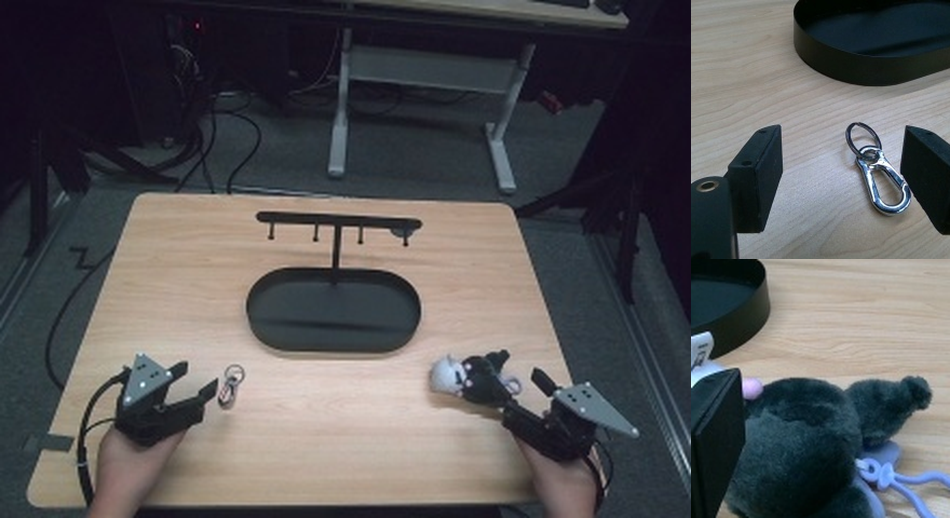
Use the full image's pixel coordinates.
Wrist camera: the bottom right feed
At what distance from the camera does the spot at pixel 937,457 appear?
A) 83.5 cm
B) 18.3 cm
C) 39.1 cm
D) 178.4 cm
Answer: B)
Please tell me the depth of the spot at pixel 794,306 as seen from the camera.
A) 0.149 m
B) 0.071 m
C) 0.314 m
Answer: C)
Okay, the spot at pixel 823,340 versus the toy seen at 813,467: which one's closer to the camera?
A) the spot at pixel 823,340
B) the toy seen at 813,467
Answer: B)
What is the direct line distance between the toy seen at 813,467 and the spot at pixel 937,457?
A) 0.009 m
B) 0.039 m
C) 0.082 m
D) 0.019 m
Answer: C)
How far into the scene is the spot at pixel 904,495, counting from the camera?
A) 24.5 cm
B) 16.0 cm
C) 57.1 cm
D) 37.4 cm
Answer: B)
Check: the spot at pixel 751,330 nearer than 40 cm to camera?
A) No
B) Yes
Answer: B)
